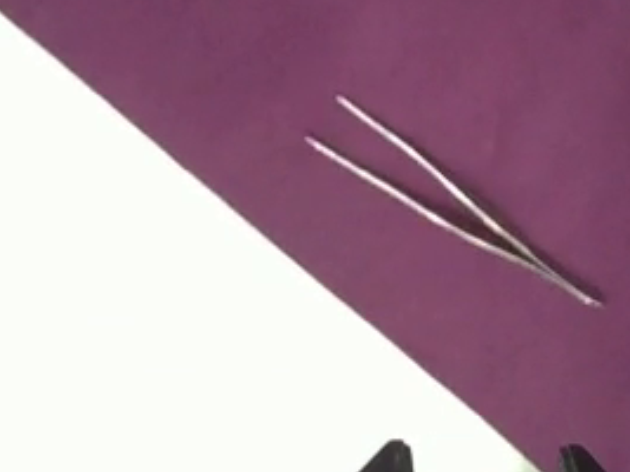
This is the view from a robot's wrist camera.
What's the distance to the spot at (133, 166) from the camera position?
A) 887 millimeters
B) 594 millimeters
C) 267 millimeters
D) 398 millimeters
C) 267 millimeters
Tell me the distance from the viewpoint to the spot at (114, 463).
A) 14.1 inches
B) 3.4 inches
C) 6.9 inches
A) 14.1 inches
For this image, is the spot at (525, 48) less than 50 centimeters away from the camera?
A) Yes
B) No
A) Yes
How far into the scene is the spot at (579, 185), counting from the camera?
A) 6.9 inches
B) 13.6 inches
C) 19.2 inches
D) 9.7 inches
D) 9.7 inches
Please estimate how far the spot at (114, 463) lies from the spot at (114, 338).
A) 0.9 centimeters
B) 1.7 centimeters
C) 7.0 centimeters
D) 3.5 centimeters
C) 7.0 centimeters
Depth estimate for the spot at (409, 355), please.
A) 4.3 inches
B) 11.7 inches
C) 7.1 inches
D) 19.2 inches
B) 11.7 inches
